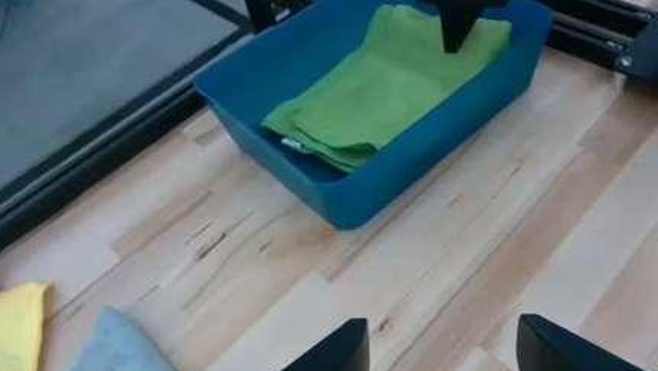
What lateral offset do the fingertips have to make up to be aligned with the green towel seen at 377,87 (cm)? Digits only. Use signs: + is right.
-3
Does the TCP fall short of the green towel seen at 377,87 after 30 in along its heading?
No
